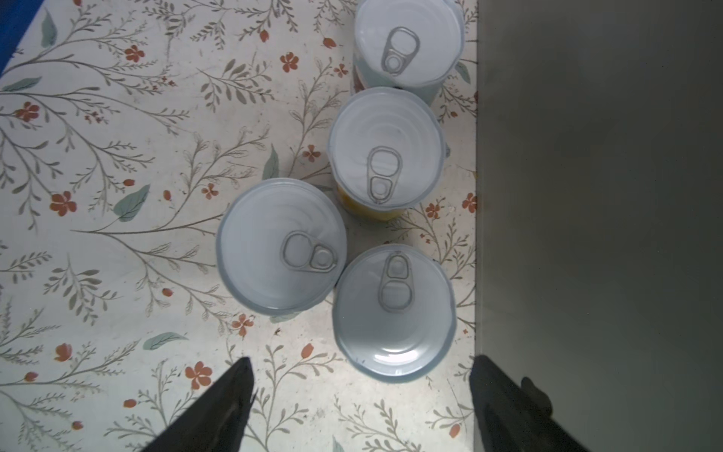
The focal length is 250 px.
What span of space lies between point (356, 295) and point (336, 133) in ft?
0.308

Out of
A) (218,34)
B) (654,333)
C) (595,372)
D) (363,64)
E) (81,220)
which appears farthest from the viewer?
(218,34)

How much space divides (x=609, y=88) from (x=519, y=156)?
0.058 metres

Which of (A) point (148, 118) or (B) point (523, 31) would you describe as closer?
(B) point (523, 31)

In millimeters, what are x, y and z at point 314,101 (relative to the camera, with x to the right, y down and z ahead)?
(-41, -102, 221)

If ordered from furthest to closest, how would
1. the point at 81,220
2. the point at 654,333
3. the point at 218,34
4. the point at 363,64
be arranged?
the point at 218,34, the point at 81,220, the point at 363,64, the point at 654,333

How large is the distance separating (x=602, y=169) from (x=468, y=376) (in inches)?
6.66

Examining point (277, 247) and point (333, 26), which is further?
point (333, 26)

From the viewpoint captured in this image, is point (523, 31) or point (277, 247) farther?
point (523, 31)

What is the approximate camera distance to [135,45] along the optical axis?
0.214m

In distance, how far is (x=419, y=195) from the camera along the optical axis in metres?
0.159

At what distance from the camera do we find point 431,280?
0.503 feet

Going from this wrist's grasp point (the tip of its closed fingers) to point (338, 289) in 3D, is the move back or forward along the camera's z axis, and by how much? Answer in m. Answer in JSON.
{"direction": "forward", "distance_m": 0.056}

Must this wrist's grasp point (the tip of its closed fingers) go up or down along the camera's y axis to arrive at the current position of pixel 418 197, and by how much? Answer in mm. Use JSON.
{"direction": "up", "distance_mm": 68}

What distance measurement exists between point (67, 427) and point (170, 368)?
3.03 inches

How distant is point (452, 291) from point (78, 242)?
279 mm

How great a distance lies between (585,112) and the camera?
5.02 inches

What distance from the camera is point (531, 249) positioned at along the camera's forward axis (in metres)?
0.158

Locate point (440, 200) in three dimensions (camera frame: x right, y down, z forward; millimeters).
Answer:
(68, -21, 222)

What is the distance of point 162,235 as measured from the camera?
0.201 meters

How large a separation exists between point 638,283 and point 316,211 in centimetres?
14.8

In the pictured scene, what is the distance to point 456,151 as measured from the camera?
228 millimetres

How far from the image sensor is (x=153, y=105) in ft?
0.689

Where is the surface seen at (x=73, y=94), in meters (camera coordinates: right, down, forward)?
(-0.235, -0.100, 0.206)

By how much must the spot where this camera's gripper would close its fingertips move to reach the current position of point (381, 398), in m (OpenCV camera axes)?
(0.017, 0.077, 0.108)

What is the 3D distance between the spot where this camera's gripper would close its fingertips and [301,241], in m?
0.079

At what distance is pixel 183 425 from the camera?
0.210 feet
